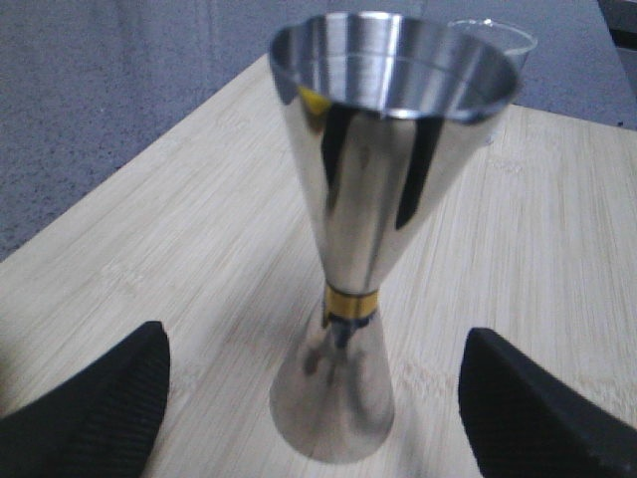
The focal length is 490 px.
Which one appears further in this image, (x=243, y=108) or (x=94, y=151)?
(x=243, y=108)

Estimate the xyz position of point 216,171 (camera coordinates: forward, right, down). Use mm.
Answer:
(257, -54, -25)

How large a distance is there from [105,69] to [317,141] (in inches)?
13.84

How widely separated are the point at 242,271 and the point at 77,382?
0.121 m

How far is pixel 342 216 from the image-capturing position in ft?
0.310

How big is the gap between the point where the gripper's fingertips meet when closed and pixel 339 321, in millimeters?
14

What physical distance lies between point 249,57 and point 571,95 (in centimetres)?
27.6

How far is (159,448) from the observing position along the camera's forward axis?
5.74 inches

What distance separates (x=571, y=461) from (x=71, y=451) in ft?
0.233

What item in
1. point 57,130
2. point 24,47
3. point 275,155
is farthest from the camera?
point 24,47

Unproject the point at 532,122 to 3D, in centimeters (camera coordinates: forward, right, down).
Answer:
(33.1, 14.3, -6.4)

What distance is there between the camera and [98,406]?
0.078m

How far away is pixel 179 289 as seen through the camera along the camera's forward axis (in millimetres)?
193

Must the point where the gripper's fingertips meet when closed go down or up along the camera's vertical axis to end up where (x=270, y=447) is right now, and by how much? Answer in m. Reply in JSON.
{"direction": "down", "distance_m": 0.036}

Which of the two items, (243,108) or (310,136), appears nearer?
(310,136)

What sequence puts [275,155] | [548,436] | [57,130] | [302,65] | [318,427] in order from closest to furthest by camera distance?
[548,436]
[302,65]
[318,427]
[275,155]
[57,130]

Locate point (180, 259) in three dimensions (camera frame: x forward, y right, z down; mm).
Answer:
(206, -58, 17)

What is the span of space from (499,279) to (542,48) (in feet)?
1.252

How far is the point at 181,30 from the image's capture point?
1.488 ft

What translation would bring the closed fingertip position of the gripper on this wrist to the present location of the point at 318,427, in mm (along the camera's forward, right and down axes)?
(32, 0, 30)

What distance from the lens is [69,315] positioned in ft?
0.587

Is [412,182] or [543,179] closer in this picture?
[412,182]

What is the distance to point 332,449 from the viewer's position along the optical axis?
149 millimetres

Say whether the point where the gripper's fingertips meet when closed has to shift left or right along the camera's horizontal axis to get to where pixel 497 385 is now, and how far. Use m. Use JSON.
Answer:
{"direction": "right", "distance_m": 0.035}

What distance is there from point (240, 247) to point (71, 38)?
0.314 m

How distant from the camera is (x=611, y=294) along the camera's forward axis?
0.212 meters

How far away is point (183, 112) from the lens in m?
0.339
